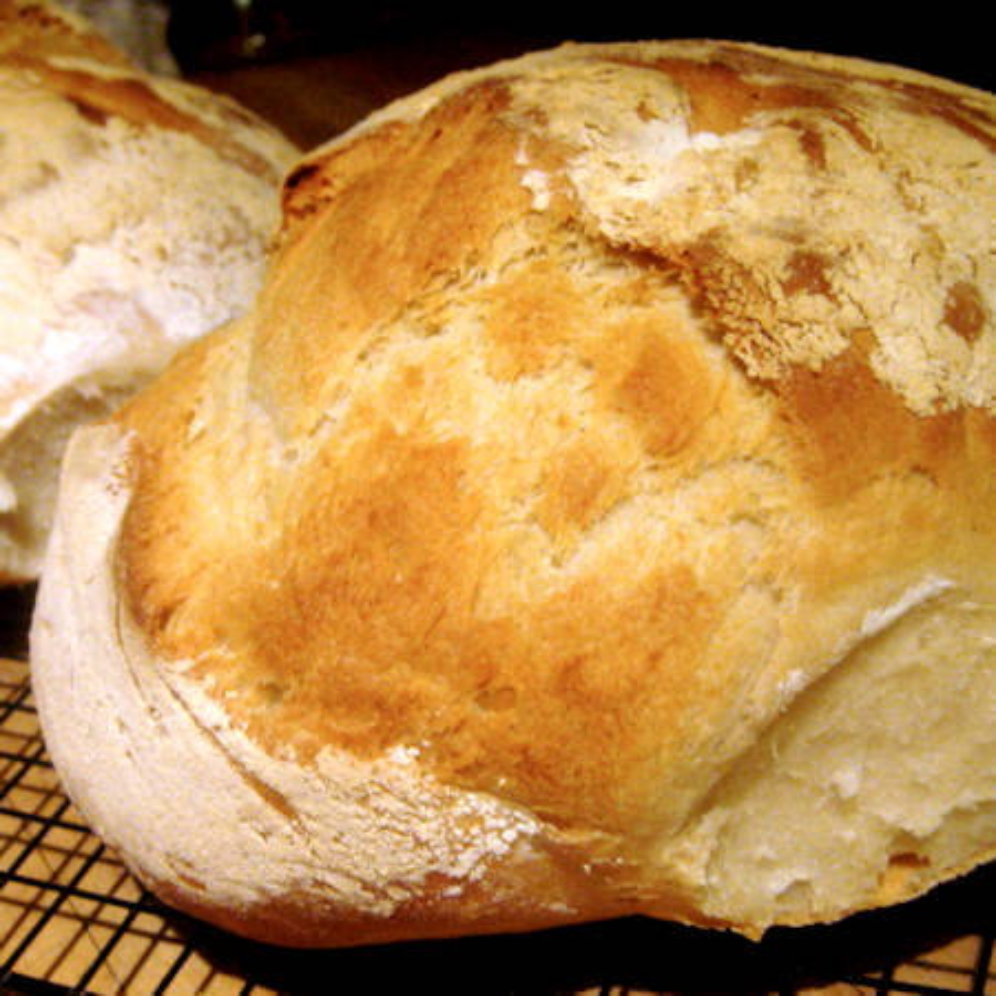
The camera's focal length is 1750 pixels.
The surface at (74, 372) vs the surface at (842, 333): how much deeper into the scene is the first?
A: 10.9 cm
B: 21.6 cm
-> A
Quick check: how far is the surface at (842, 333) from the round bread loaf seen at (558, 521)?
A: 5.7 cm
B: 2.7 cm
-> A
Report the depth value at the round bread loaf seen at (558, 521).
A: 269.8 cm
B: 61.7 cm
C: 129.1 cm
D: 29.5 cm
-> D
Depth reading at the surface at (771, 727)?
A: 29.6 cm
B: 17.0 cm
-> A
